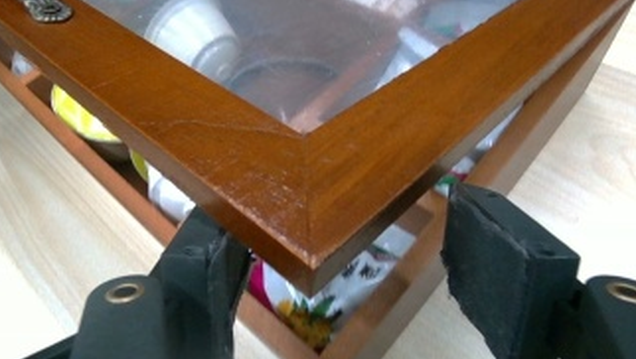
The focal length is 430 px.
am i right that the surface at [273, 255] is further from camera than the surface at [530, 129]
(Y/N)
Answer:
N.
Measure the surface at [530, 129] to the surface at [259, 139], straight line. [centimeters] A rough figure will do. Digits only.
Answer:
10
Calculate the distance from the surface at [431, 306] to the surface at [514, 166]. [centimeters] A rough figure will do. Digits only.
Answer:
6
Tell me the distance from the camera to the surface at [514, 166]. [centimeters] A rough figure will do. Digits only.
Answer:
15
